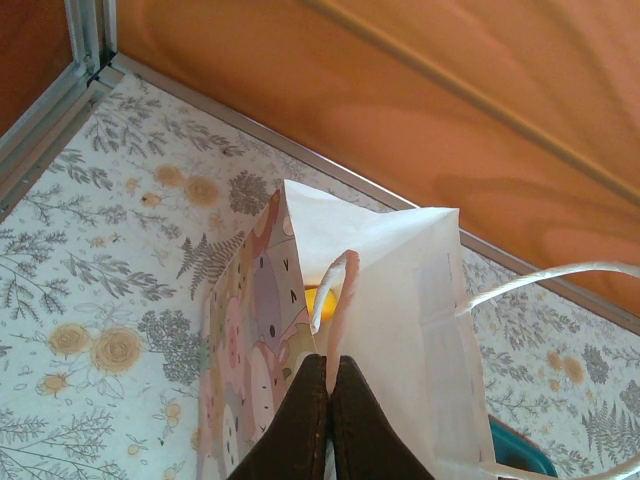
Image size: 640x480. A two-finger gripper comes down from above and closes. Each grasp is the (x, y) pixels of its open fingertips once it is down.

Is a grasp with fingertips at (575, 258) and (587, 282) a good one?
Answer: No

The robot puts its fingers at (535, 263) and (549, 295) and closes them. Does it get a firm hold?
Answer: Yes

